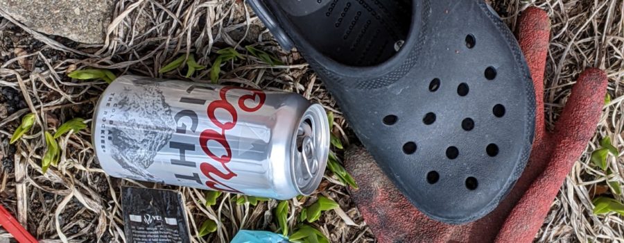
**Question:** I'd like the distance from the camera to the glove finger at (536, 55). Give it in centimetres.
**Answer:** 53.1 cm

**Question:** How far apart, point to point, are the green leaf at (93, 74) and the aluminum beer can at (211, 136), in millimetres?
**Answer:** 90 mm

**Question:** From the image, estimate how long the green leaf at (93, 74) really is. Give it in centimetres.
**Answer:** 2.7 cm

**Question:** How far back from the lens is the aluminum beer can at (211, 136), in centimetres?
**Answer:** 47.8 cm

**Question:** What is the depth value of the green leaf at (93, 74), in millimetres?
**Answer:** 527 mm

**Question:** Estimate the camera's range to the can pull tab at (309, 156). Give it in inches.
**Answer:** 19.9 in

